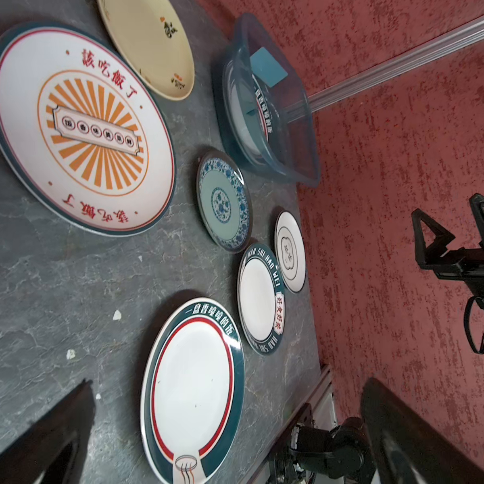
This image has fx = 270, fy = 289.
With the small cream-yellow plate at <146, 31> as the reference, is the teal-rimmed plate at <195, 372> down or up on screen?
down
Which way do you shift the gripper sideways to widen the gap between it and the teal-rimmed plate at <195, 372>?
right
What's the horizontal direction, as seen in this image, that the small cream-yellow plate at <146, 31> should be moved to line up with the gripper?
right
